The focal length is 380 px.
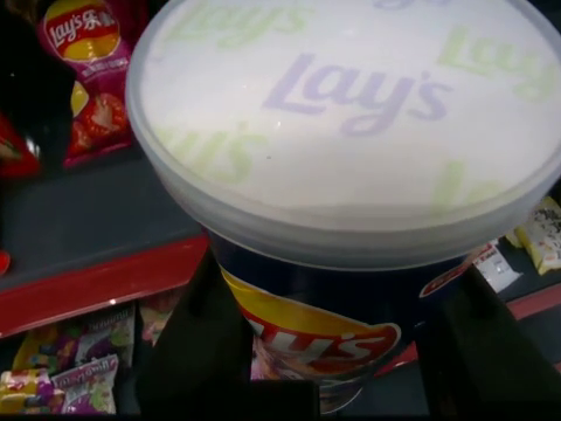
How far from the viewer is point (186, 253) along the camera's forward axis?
0.315m

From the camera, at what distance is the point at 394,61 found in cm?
6.0

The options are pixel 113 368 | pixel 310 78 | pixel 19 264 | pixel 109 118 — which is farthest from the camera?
pixel 113 368

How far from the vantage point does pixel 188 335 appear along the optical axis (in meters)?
0.075

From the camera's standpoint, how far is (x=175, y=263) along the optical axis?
317mm

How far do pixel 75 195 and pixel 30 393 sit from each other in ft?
1.517

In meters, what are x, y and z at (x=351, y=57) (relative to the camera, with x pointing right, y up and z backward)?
(0.011, 0.024, -0.061)

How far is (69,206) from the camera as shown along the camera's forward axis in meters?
0.376

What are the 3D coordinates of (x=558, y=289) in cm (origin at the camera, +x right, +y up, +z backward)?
(54.5, -15.5, -71.5)

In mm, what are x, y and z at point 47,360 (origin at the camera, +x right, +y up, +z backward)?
(-412, -266, -688)

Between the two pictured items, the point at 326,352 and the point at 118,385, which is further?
the point at 118,385

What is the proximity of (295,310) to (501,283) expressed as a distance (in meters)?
0.778

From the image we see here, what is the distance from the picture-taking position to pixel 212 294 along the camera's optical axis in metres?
0.083

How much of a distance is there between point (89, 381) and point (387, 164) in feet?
2.404

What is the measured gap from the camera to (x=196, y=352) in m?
0.071

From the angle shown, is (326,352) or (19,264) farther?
(19,264)

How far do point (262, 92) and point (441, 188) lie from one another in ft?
0.097

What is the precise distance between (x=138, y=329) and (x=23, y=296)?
1.488ft

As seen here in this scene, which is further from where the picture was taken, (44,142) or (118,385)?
(118,385)

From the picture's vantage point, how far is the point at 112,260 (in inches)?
12.39

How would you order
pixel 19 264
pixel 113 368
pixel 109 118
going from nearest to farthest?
pixel 19 264
pixel 109 118
pixel 113 368

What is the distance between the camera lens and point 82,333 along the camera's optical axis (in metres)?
0.736

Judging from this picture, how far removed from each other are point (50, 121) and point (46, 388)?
1.488 feet
